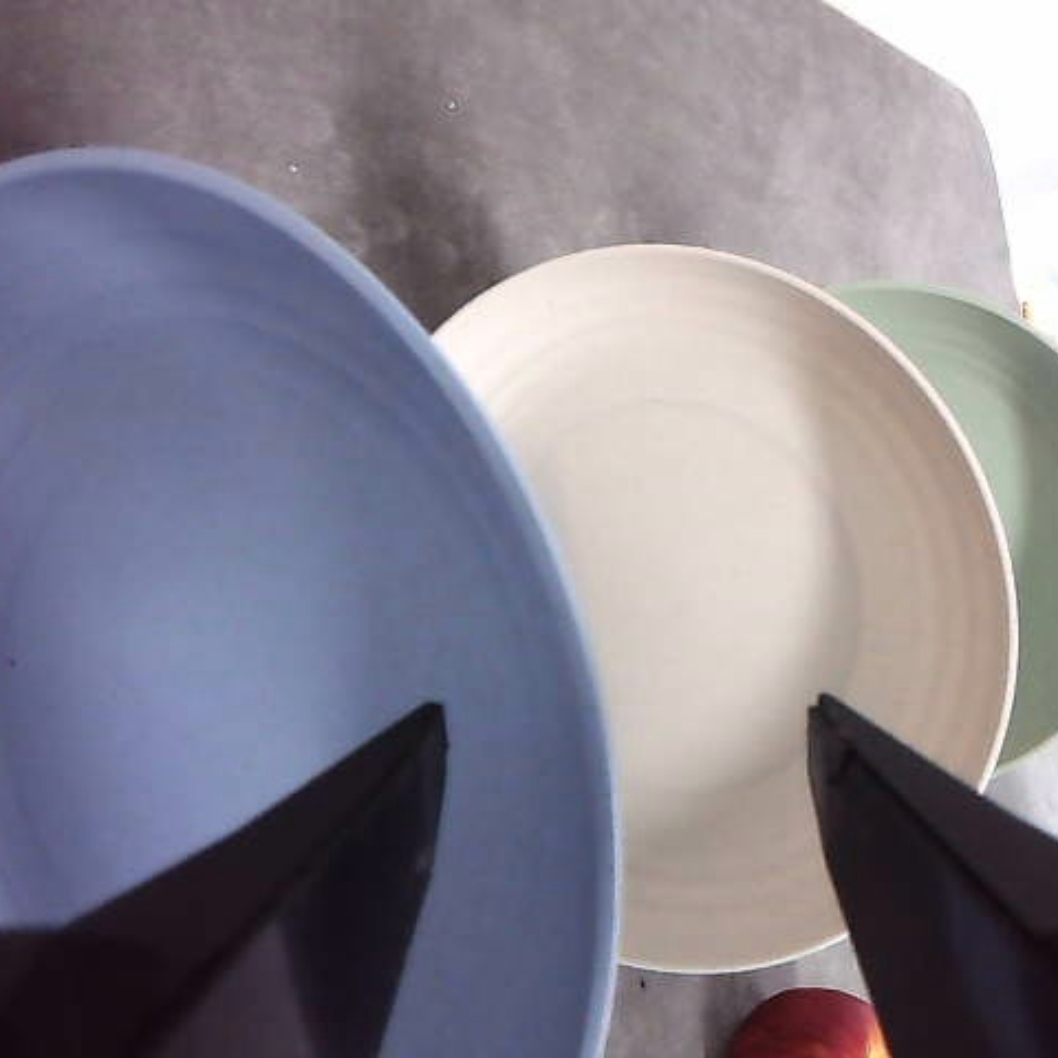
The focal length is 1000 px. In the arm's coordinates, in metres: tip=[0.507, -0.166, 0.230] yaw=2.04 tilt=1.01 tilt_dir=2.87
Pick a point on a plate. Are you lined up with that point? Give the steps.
Plate: pixel (759, 490)
Where the gripper would land if lowered straight down: (173, 812)
Error right in the image ≈ 0.127 m
Error up in the image ≈ 0.089 m
Image right, in the arm's axes = (cos(yaw), sin(yaw)) = (cos(2.04), sin(2.04)) = (-0.452, 0.892)
Image up, in the arm's axes = (-sin(yaw), cos(yaw)) = (-0.892, -0.452)
Move = error right × image right + error up × image up = 0.127 × (-0.452, 0.892) + 0.089 × (-0.892, -0.452) = (-0.137, 0.073) m
Target = tip + move = (0.507, -0.166) + (-0.137, 0.073) = (0.370, -0.093) m
Length of the move = √((-0.137)² + 0.073²) = 0.155 m
Lined up (within 0.02 m)? 0.155 ≥ 0.02, so no
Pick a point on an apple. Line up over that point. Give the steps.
Apple: pixel (803, 1023)
Where the gripper would land if lowered straight down: (173, 812)
Error right in the image ≈ 0.294 m
Error up in the image ≈ -0.074 m
Image right, in the arm's axes = (cos(yaw), sin(yaw)) = (cos(2.04), sin(2.04)) = (-0.452, 0.892)
Image up, in the arm's axes = (-sin(yaw), cos(yaw)) = (-0.892, -0.452)
Move = error right × image right + error up × image up = 0.294 × (-0.452, 0.892) + (-0.074) × (-0.892, -0.452) = (-0.067, 0.296) m
Target = tip + move = (0.507, -0.166) + (-0.067, 0.296) = (0.440, 0.130) m
Length of the move = √((-0.067)² + 0.296²) = 0.303 m
Lined up already (within 0.02 m)? 0.303 ≥ 0.02, so no
